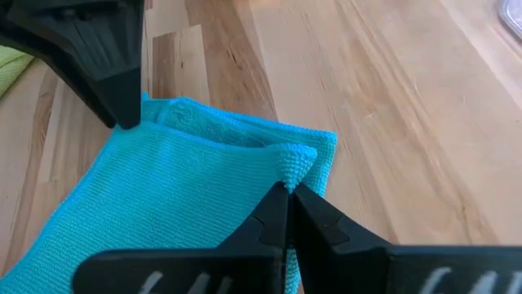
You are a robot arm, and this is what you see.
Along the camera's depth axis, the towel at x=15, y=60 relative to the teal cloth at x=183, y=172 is farther.
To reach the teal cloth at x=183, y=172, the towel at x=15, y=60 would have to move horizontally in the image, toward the right.
